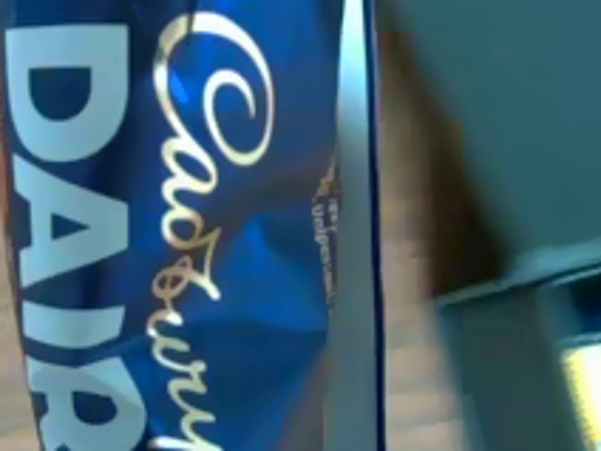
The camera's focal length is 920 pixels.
Which is closest to the camera between the surface at x=412, y=424 and the surface at x=582, y=134? Return JSON.
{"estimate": "surface at x=582, y=134"}
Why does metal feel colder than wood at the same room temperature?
Metal conducts heat away from your skin faster than wood does.
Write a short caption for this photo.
A close-up of a shiny blue Cadbury wrapper beside blurry grey-green shapes.
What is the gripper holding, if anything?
Nothing that can be clearly seen.
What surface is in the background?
It looks like a light brown, wood-like surface.
What's the z-distance of the blue Cadbury Dairy Milk bar @ x=177, y=242 from the camera in inches? Return JSON.
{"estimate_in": 2.5}
Give me the depth of the surface at x=310, y=270. [inches] Return JSON.
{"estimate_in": 2.9}
